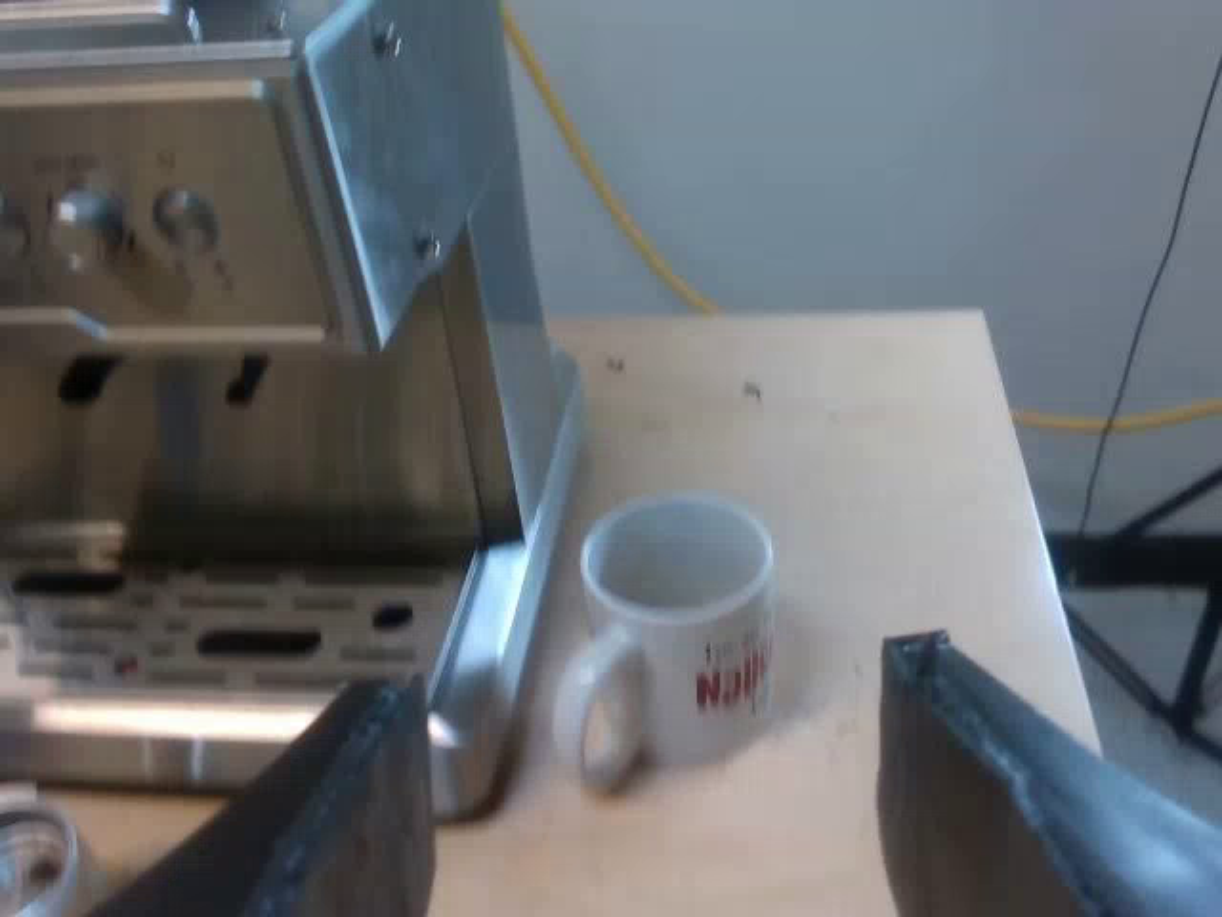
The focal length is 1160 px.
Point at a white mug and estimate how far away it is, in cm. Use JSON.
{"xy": [673, 621], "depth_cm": 46.3}
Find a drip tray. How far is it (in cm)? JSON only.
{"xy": [230, 640], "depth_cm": 52.5}
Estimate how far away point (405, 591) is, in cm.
54.0
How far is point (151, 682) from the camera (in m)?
0.51
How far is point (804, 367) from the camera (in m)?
0.77
